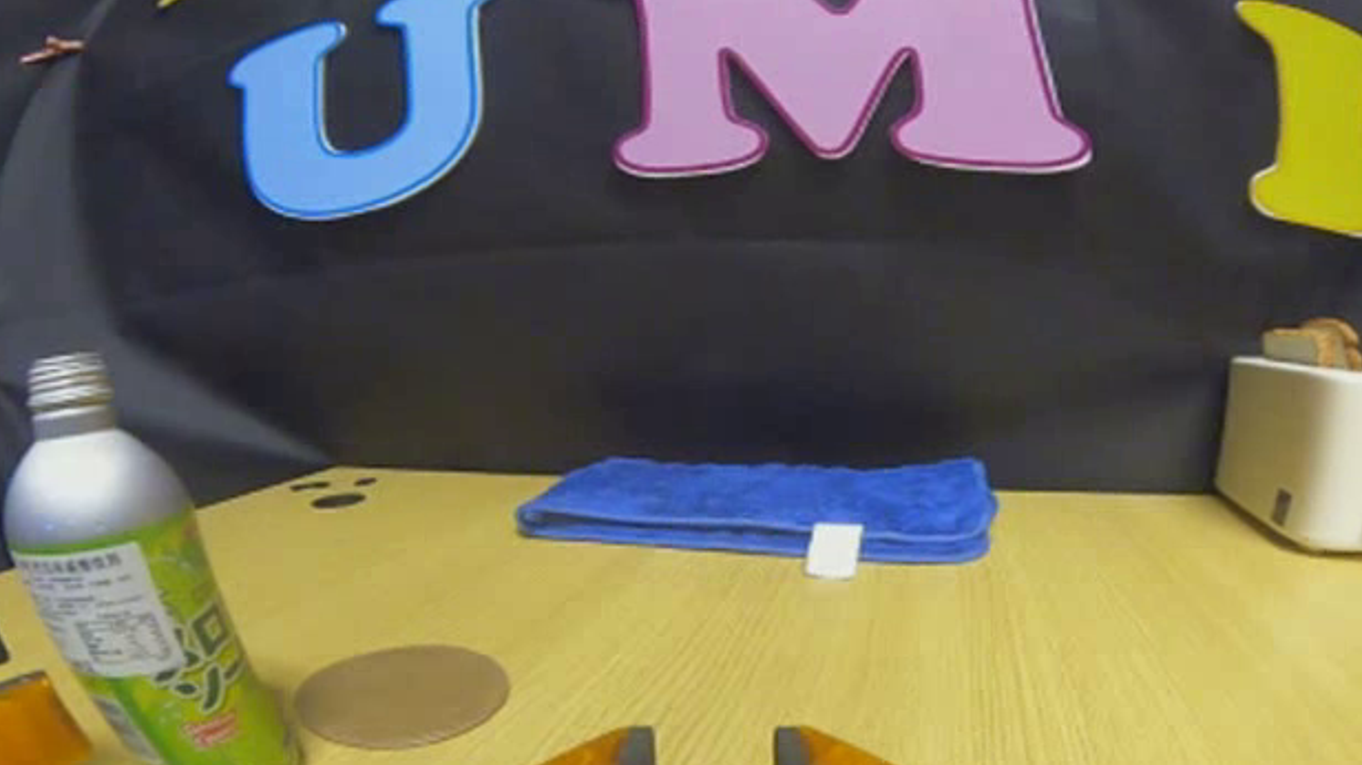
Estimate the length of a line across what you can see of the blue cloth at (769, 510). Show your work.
Actual size: about 37.2 cm
Edges: (520, 510), (996, 510)
Size in pixels = 996 - 520 = 476 px
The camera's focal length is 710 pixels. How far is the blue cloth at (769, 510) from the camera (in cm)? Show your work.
Distance from the camera = focal length * actual size / size in pixels = 710 * 37.2 / 476 = 55.5 cm
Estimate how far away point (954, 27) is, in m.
0.436
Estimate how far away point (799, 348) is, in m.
0.597
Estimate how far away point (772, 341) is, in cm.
60.1
